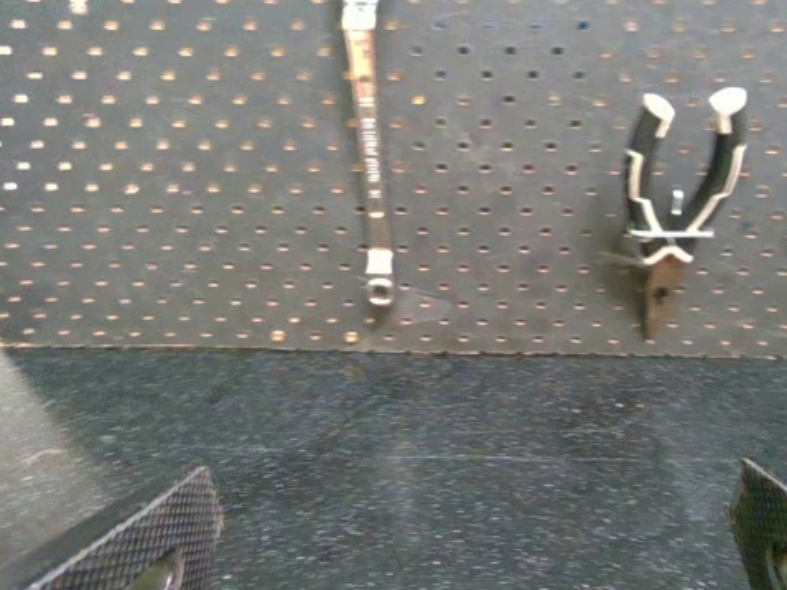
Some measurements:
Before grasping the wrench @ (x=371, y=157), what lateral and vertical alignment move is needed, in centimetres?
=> left 6.7 cm, up 1.0 cm
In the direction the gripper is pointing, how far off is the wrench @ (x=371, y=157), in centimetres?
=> 23.5 cm
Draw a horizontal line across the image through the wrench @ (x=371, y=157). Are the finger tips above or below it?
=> below
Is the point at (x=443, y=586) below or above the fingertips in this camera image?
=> below
